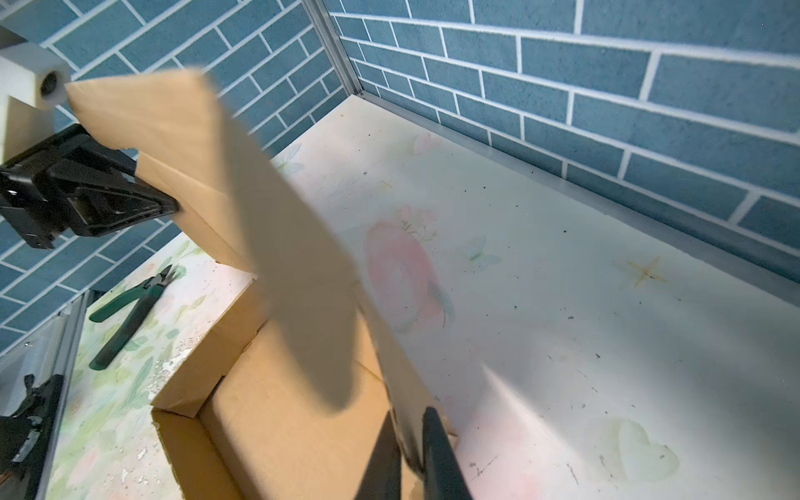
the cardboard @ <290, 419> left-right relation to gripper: Left.
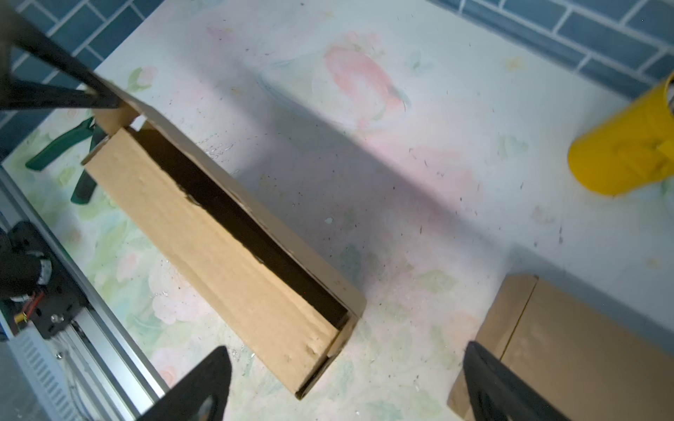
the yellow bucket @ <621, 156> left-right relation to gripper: Right.
